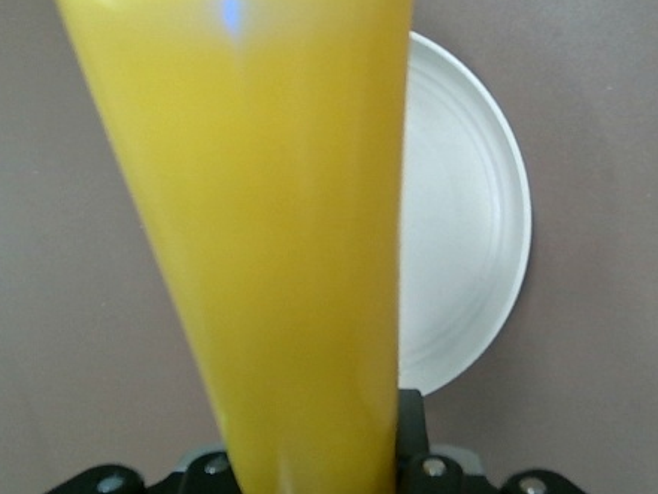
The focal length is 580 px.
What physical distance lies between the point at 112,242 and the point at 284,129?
1.109 feet

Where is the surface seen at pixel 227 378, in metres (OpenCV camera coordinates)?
(-0.015, 0.020, 0.092)

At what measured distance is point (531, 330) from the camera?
0.287m

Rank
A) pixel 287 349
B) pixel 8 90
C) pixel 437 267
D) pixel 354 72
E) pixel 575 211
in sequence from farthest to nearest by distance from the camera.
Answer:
pixel 8 90 > pixel 437 267 > pixel 575 211 > pixel 287 349 > pixel 354 72

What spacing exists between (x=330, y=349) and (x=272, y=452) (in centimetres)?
2.5

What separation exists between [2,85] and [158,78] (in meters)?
0.392

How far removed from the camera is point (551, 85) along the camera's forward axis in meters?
0.266

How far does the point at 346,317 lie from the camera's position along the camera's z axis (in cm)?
8.7

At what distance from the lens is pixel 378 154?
0.257 ft

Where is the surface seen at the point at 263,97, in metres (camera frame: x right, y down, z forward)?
(-0.007, -0.017, 0.064)

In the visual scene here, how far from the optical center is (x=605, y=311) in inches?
10.73

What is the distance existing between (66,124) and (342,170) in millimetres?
355

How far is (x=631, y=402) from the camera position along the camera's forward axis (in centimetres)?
27.4

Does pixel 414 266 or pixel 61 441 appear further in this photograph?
pixel 61 441

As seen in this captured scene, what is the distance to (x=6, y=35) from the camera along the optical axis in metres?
0.385

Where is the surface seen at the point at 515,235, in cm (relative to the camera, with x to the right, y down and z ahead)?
(8.6, -0.6, 26.0)

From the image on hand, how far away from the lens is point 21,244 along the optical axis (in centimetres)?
40.6

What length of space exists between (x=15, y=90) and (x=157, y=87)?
382 mm

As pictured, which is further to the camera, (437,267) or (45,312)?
(45,312)

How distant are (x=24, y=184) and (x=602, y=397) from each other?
0.375 metres

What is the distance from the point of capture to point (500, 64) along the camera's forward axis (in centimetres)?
27.3

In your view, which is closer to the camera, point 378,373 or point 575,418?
point 378,373

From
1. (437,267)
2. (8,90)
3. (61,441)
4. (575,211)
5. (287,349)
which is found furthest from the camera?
(61,441)
